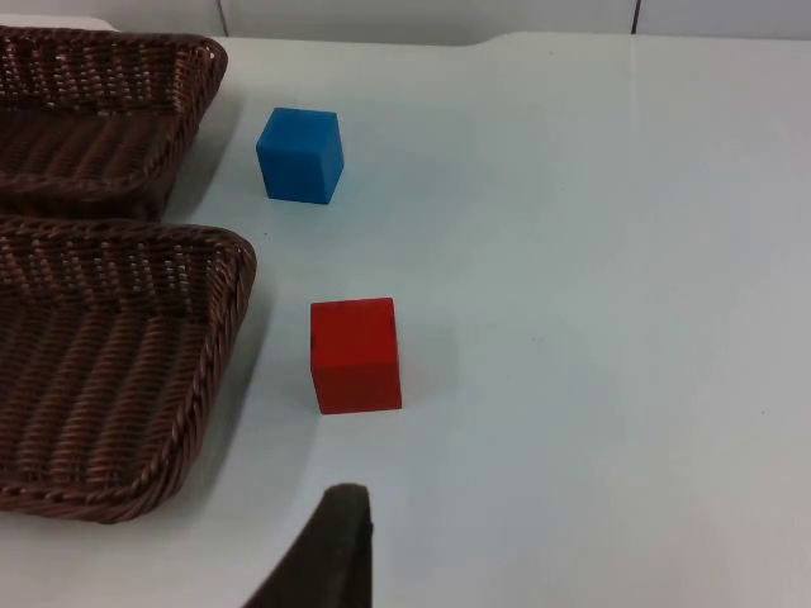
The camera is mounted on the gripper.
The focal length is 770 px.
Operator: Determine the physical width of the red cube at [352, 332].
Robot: 0.048 m.
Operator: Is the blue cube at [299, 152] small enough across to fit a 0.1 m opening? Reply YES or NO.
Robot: YES.
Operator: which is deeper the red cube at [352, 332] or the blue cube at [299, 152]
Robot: The blue cube.
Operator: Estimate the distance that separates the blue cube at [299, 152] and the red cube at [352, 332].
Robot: 0.176 m.
